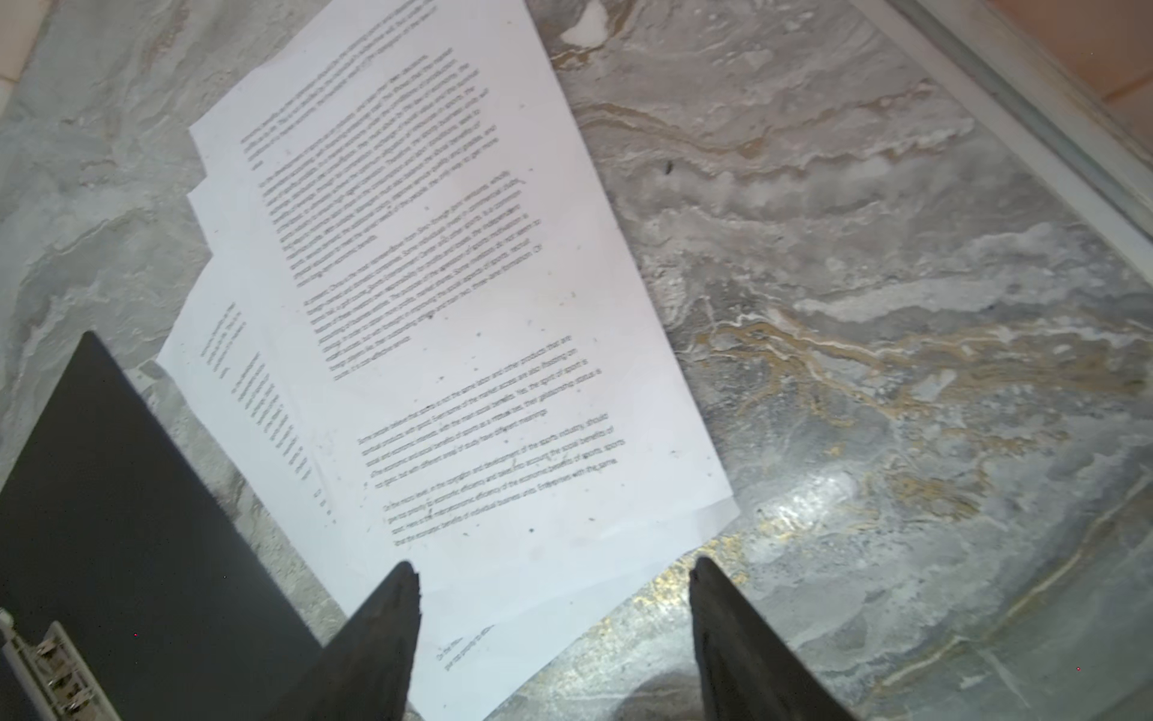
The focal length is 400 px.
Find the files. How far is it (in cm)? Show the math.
Location: (467, 313)
Edge pixels: (256, 68), (639, 588)
Size in the image = sqrt((639 - 256)^2 + (588 - 68)^2) = 646 px
Actual size: about 34.1 cm
Distance from the camera = focal length * actual size / size in the image = 400 * 34.1 / 646 = 21.1 cm
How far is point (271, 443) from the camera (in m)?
0.252
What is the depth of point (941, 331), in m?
0.159
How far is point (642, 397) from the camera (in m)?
0.188
